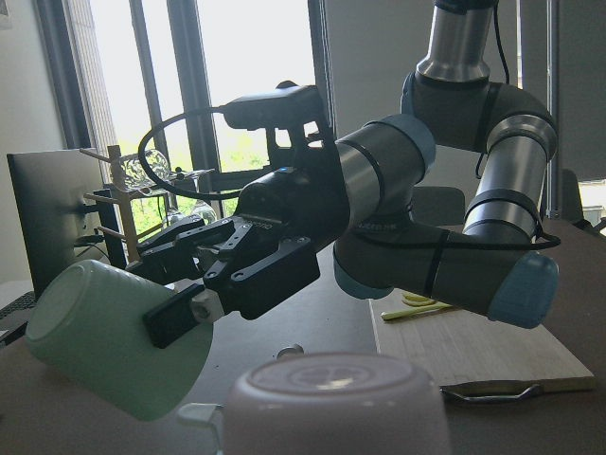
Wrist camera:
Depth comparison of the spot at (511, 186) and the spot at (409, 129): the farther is the spot at (511, 186).
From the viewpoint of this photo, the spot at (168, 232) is 13.2in away.
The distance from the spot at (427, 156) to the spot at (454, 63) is 9.7in.
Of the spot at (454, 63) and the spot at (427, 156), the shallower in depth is the spot at (427, 156).
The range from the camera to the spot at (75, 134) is 120.6in.
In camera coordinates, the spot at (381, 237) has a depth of 16.7in.
